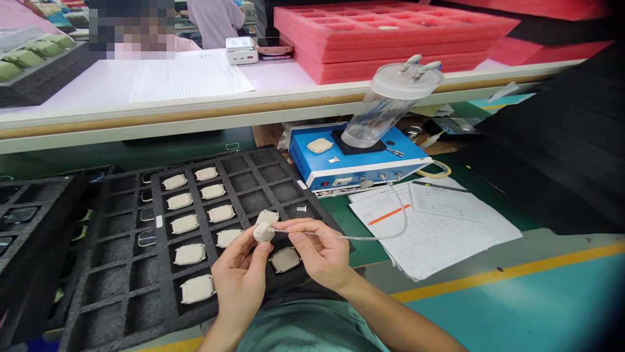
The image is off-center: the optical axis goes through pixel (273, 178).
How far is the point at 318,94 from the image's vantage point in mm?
259

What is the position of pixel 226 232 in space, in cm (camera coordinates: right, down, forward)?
(-8.9, 13.5, 29.6)

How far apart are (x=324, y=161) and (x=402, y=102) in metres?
0.156

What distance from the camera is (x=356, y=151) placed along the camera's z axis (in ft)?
1.052

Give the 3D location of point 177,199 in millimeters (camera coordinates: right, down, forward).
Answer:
(-208, 60, 337)

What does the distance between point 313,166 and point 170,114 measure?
267 mm

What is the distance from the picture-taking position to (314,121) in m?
0.436

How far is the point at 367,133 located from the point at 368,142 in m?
0.024

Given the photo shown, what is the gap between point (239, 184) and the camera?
0.372 meters

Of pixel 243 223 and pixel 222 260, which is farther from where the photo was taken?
pixel 243 223

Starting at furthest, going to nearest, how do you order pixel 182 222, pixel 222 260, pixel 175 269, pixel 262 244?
pixel 182 222
pixel 175 269
pixel 262 244
pixel 222 260

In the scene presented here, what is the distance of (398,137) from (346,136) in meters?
0.129

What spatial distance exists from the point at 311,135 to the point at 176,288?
1.443 feet

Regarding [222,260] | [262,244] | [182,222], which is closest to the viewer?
[222,260]

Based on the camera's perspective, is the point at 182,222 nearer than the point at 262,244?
No

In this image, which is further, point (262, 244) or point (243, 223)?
point (243, 223)

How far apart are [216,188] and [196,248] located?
6.04 inches

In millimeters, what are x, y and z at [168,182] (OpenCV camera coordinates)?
(-244, 12, 364)

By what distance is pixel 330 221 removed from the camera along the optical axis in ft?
0.986

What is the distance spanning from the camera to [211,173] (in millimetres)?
376

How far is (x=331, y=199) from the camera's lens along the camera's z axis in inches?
15.65

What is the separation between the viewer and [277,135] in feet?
1.755

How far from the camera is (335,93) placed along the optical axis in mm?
261
